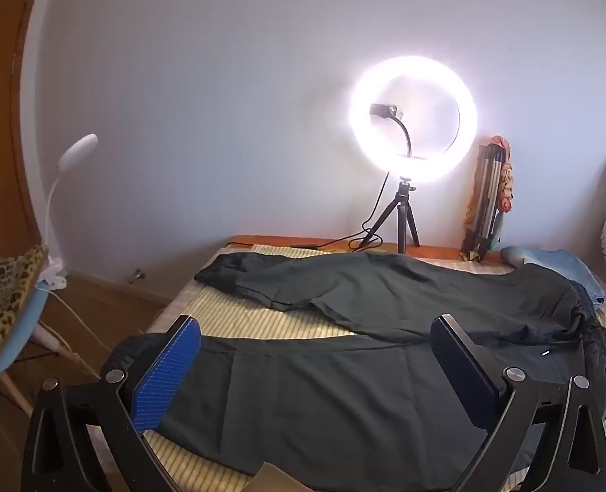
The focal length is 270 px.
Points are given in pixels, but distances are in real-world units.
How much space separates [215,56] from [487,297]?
0.80 m

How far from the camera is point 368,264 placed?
21.33 inches

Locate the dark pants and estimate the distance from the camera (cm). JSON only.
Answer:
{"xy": [343, 395], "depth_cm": 28.5}

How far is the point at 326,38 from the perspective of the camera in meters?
0.46

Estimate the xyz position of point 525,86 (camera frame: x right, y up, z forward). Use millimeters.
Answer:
(504, 364, 380)

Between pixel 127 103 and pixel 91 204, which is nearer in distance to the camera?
pixel 127 103

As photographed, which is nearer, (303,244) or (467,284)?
(467,284)

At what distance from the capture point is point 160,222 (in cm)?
77.3

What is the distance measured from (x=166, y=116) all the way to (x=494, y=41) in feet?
2.77

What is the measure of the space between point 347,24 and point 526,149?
0.51 m

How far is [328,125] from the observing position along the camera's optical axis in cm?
55.9

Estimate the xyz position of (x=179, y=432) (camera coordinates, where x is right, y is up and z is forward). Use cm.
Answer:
(-14.4, -21.5, 23.4)

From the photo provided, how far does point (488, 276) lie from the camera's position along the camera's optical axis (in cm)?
48.7

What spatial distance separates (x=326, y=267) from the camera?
535 millimetres

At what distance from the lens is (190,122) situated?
60.8 cm

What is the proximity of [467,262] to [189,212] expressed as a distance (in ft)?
2.45

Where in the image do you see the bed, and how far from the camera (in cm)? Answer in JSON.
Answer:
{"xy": [241, 320], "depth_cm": 42.4}

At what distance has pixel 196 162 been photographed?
2.163 ft

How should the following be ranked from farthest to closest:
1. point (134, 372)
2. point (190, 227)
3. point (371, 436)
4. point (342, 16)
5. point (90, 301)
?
point (90, 301) > point (190, 227) > point (342, 16) > point (371, 436) > point (134, 372)
